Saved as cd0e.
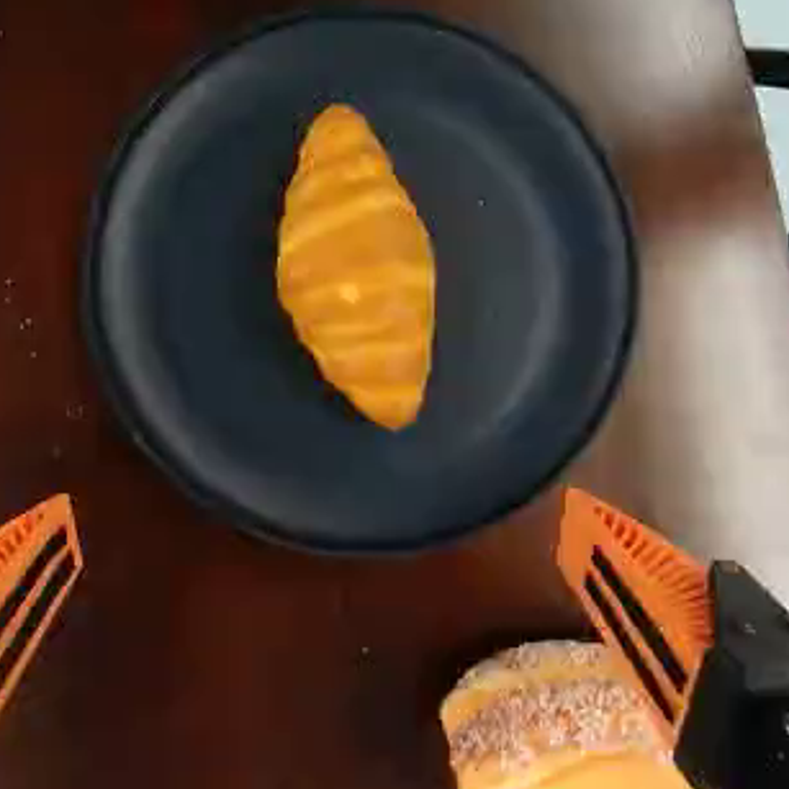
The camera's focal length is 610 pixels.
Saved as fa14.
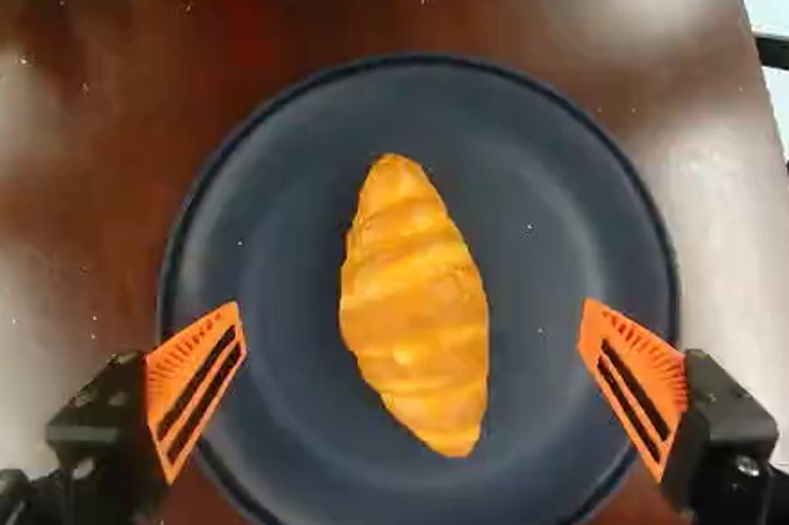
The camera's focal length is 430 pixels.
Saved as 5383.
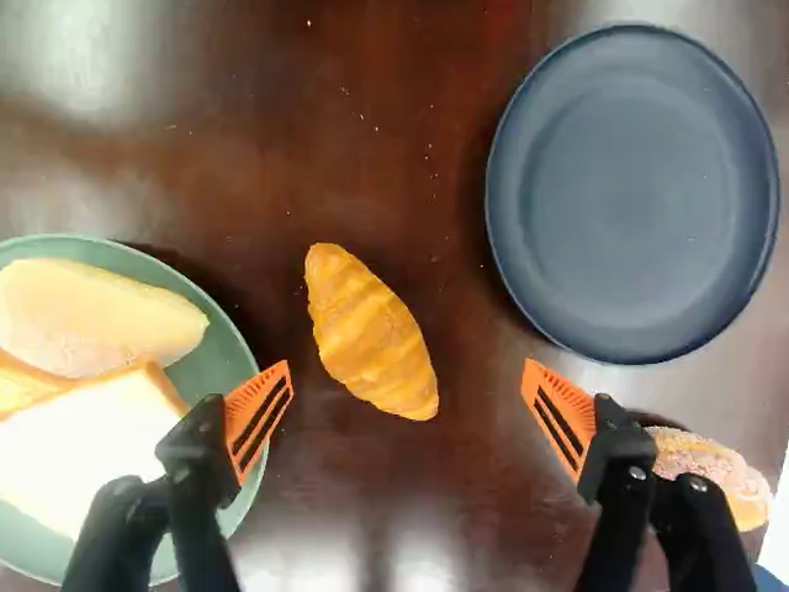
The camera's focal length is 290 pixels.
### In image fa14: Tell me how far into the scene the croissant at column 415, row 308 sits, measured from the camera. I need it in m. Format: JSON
{"estimate_m": 0.180}

